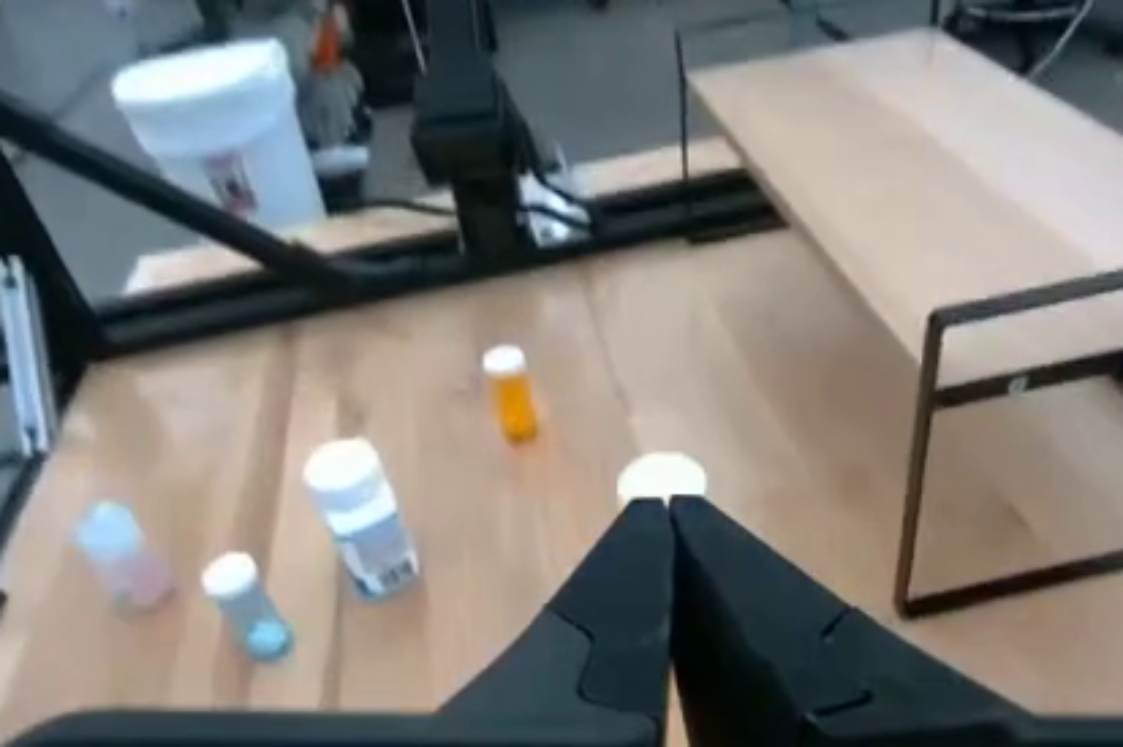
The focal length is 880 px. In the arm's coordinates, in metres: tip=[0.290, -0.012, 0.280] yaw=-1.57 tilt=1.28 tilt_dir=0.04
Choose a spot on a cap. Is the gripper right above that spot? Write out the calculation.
Cap: at (341, 471)
Spot straight below the gripper: below the picture
Error right in the picture: about -0.168 m
Error up in the picture: about 0.258 m
Picture right, in the arm's axes = (cos(yaw), sin(yaw)) = (cos(-1.57), sin(-1.57)) = (0.001, -1.000)
Picture up, in the arm's axes = (-sin(yaw), cos(yaw)) = (1.000, 0.001)
Move = error right * picture right + error up * picture up = -0.168 * (0.001, -1.000) + 0.258 * (1.000, 0.001) = (0.258, 0.168) m
Goal = tip + move = (0.290, -0.012) + (0.258, 0.168) = (0.548, 0.156) m
Distance to move = sqrt(0.258^2 + 0.168^2) = 0.308 m
Lined up (within 0.02 m)? 0.308 >= 0.02, so no
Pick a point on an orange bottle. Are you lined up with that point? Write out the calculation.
Orange bottle: at (504, 359)
Spot straight below the gripper: below the picture
Error right in the picture: about -0.093 m
Error up in the picture: about 0.371 m
Picture right, in the arm's axes = (cos(yaw), sin(yaw)) = (cos(-1.57), sin(-1.57)) = (0.001, -1.000)
Picture up, in the arm's axes = (-sin(yaw), cos(yaw)) = (1.000, 0.001)
Move = error right * picture right + error up * picture up = -0.093 * (0.001, -1.000) + 0.371 * (1.000, 0.001) = (0.371, 0.093) m
Goal = tip + move = (0.290, -0.012) + (0.371, 0.093) = (0.661, 0.081) m
Distance to move = sqrt(0.371^2 + 0.093^2) = 0.382 m
Lined up (within 0.02 m)? 0.382 >= 0.02, so no
